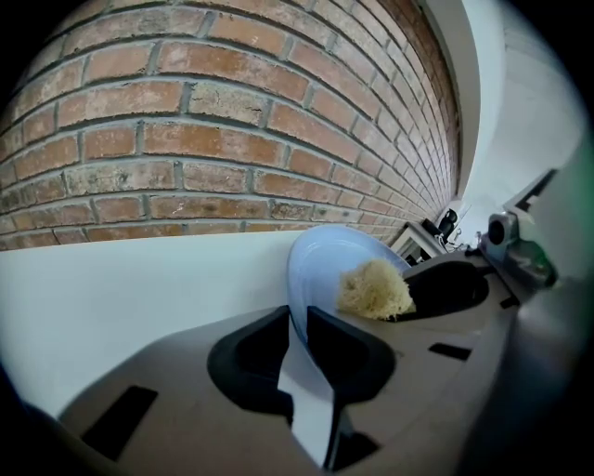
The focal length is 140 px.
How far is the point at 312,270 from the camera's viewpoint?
159 mm

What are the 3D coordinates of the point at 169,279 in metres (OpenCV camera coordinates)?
(-0.124, 0.040, 0.107)

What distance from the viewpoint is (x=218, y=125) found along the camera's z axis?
16.0cm

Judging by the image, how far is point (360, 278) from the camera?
9.7 centimetres

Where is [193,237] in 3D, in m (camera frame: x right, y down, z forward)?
(-0.128, -0.001, 0.153)

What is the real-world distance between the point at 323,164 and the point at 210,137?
0.744ft

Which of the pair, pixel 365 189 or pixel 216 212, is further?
pixel 365 189

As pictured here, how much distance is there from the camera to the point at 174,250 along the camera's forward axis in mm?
129

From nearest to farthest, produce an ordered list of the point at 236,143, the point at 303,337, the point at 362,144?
the point at 303,337 < the point at 236,143 < the point at 362,144

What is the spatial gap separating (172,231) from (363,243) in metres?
0.38

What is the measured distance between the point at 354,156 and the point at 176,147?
14.37 inches

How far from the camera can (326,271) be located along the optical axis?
6.60 inches

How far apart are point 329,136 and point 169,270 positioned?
1.119 feet

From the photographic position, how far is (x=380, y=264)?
94mm

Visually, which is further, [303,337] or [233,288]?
[233,288]

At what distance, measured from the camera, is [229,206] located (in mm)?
263

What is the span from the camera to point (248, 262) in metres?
0.16

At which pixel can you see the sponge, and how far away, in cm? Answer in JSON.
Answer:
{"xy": [373, 290], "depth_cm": 8.4}
